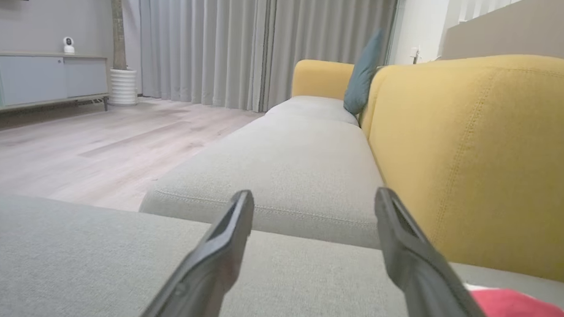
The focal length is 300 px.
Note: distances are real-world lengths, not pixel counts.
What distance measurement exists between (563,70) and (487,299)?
1.347 ft

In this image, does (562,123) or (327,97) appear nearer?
(562,123)

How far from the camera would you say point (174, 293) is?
0.071m

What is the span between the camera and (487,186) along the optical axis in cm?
45.8

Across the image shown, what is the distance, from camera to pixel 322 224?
0.587m

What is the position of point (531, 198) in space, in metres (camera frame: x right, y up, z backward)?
(0.403, -0.065, -0.446)

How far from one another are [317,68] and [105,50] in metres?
2.299

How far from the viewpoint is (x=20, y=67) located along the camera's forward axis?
2174 millimetres

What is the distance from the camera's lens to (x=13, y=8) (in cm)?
242.8

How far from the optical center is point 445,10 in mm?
1576

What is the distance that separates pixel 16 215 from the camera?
0.450 metres

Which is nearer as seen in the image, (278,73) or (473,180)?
(473,180)

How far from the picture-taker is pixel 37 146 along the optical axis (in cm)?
187.9

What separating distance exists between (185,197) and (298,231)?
0.243 metres

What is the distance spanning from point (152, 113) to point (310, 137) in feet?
8.093

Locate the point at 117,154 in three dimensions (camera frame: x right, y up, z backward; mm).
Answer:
(-955, 19, -1847)

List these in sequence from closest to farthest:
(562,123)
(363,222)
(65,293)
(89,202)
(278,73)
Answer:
(65,293) → (562,123) → (363,222) → (89,202) → (278,73)

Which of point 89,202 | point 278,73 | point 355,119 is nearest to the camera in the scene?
point 89,202

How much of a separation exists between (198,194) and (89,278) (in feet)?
1.064

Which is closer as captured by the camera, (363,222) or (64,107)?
(363,222)

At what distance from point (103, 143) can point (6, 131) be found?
0.719 metres

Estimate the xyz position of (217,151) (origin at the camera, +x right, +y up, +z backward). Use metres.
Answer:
(-0.174, 0.017, -0.844)

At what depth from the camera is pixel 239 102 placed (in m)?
3.908
